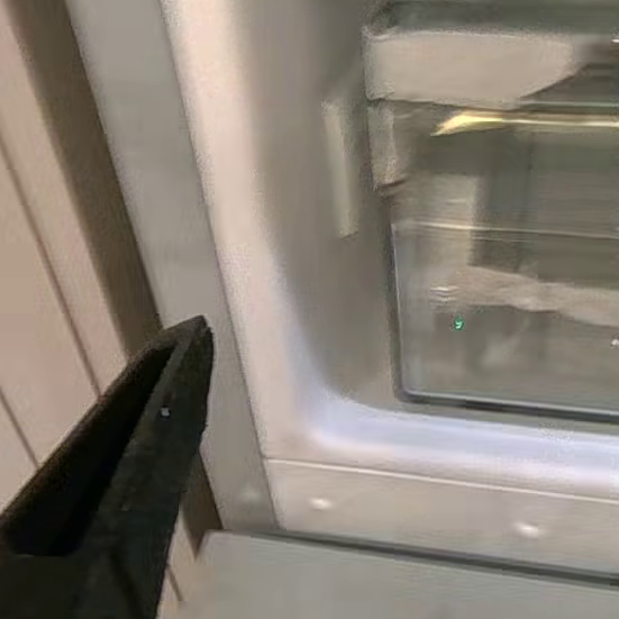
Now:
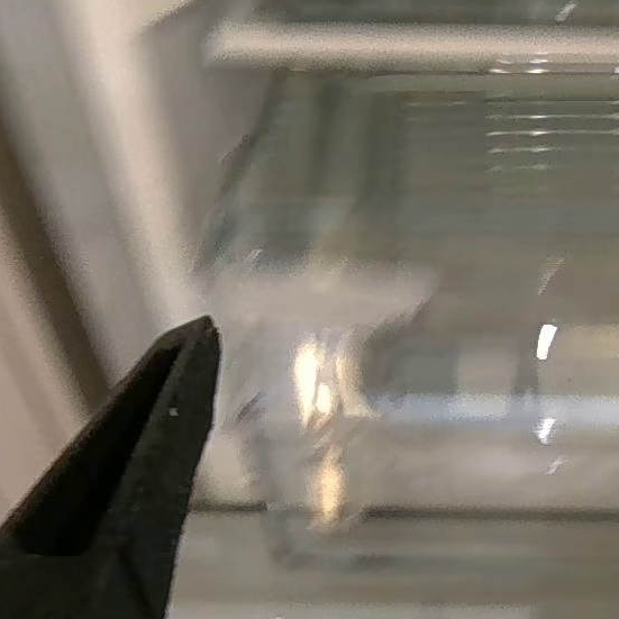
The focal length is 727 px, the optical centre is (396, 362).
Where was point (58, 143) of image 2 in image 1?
[142, 56]
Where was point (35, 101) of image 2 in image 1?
[118, 1]
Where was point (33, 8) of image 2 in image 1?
out of view
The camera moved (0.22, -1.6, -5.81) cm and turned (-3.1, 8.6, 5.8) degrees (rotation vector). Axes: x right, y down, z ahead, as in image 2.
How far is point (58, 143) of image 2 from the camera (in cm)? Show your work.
In image 1: (142, 56)
Lens distortion: small
With the camera's turn undone = (142, 56) rotated by (3.1, -8.6, -5.8) degrees = (-32, 20)
Disparity in y = 20 - 143 = -123 px
Pixels from centre = 20 - 362 = -342 px
Depth = (focal length * move down - pixels from centre * move ahead) / disparity = (727 * (-1.6) - (-342) * (-5.81)) / (-123) = (-1163.2 - 1987.02) / (-123) = -3150.22 / (-123) = 25.6 cm
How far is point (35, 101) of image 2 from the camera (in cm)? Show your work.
In image 1: (118, 1)
Lens distortion: small
With the camera's turn undone = (118, 1) rotated by (3.1, -8.6, -5.8) degrees = (-69, -41)
Disparity in y = -41 - 101 = -142 px
Pixels from centre = -41 - 362 = -403 px
Depth = (focal length * move down - pixels from centre * move ahead) / disparity = (727 * (-1.6) - (-403) * (-5.81)) / (-142) = (-1163.2 - 2341.43) / (-142) = -3504.63 / (-142) = 24.7 cm
